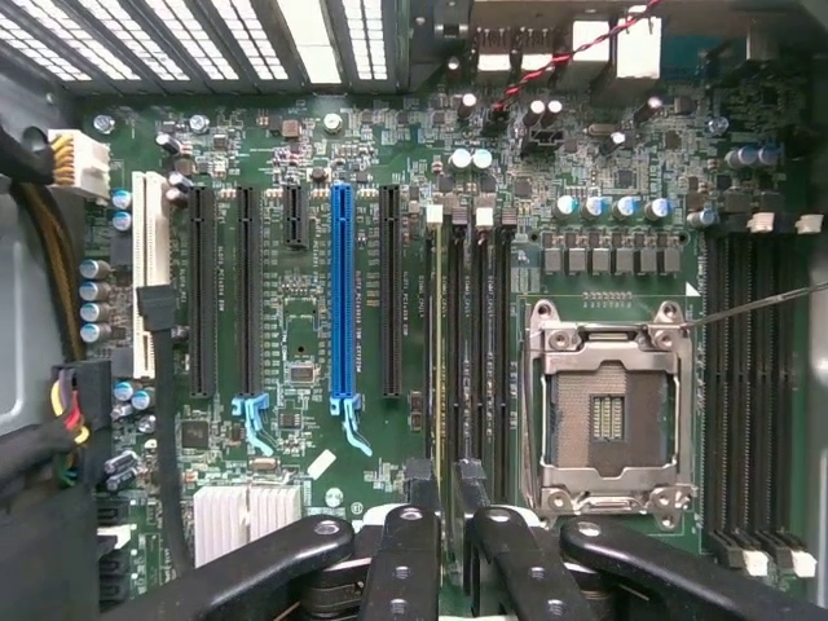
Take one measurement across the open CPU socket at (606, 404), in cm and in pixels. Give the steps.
Actual size: about 8.4 cm
Edges: (606, 324), (608, 513)
Size in pixels = sqrt((608 - 606)^2 + (513 - 324)^2) = 189 px
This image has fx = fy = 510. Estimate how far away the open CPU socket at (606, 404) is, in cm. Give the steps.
Depth = focal length * actual size / size in pixels = 510 * 8.4 / 189 = 22.7 cm
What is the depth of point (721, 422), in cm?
22.4
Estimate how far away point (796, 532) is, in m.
0.228
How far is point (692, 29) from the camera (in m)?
0.207
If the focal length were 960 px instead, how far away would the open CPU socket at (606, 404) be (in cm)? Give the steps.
Depth = focal length * actual size / size in pixels = 960 * 8.4 / 189 = 42.7 cm
